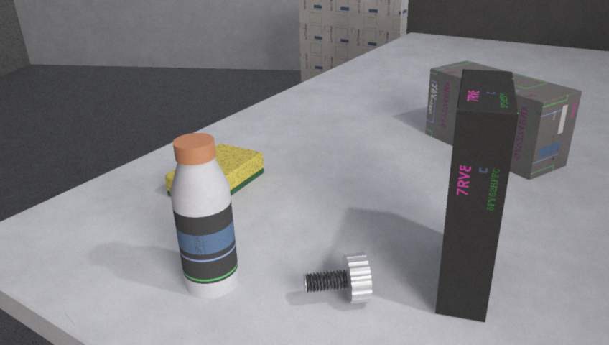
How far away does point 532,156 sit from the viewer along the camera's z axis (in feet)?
1.872

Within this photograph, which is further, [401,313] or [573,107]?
[573,107]

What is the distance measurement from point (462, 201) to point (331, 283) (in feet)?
0.392

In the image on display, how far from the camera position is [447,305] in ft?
1.274

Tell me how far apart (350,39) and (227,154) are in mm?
1808

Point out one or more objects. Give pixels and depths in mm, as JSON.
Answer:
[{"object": "bolt", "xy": [345, 278], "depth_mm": 399}, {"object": "box", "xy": [476, 191], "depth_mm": 342}, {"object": "bottle", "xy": [203, 218], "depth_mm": 386}]

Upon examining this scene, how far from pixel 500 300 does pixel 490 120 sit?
0.163m

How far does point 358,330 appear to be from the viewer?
38.2 centimetres

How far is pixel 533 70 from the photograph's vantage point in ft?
3.189

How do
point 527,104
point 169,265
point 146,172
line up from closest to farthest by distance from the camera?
point 169,265 → point 527,104 → point 146,172

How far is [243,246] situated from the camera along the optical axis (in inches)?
19.02

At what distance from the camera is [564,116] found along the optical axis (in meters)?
0.571

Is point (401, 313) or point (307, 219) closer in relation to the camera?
point (401, 313)

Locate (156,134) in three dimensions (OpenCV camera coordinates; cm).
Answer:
(-80.9, -20.7, 286.3)

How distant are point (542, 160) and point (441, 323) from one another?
283 millimetres

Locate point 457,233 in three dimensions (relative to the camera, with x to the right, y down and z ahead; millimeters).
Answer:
(105, 42, 360)

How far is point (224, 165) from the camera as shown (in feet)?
1.900

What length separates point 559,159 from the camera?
598 mm
